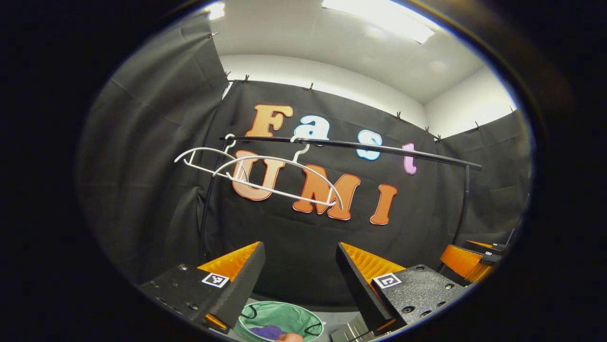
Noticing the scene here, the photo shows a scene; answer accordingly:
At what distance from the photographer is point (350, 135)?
981 mm

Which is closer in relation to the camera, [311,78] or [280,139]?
[280,139]

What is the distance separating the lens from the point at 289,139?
1.475 feet

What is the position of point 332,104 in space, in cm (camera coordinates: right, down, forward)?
(23.0, -60.3, 106.4)

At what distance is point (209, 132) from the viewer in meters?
0.923

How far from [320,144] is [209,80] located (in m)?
1.016

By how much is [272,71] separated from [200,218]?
238.5 cm

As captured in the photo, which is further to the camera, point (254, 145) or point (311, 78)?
point (311, 78)

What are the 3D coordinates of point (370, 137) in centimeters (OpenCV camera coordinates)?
(47.0, -27.5, 96.2)

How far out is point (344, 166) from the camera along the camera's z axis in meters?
0.914

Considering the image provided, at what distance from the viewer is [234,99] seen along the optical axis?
101.6cm

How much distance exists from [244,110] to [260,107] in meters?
0.128

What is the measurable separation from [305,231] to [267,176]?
1.454ft

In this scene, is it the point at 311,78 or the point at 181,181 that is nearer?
the point at 181,181

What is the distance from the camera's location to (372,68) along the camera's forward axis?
1754 millimetres

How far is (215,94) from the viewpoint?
0.887 meters

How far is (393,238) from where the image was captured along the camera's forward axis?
2.787 ft
